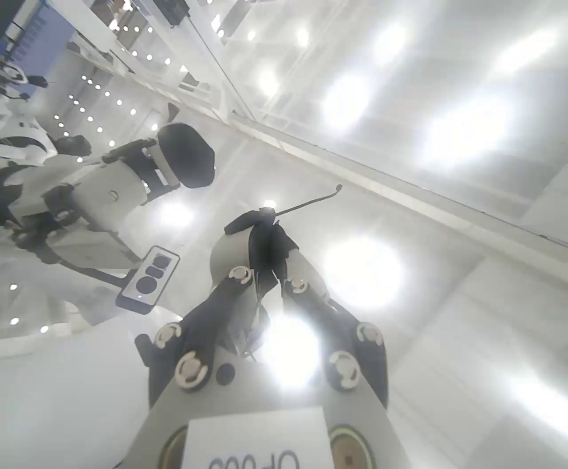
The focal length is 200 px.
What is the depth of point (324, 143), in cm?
275.7
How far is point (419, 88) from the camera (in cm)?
238.7
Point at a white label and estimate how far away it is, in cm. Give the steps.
Position in the image: (281, 439)
Edge pixels: (187, 437), (328, 437)
Size in the image = 328 - 187 = 141 px
Physical size ≈ 3.5 cm
Distance from the camera = focal length × physical size / size in the image = 200 × 3.5 / 141 = 5.0 cm
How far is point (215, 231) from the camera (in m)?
3.59
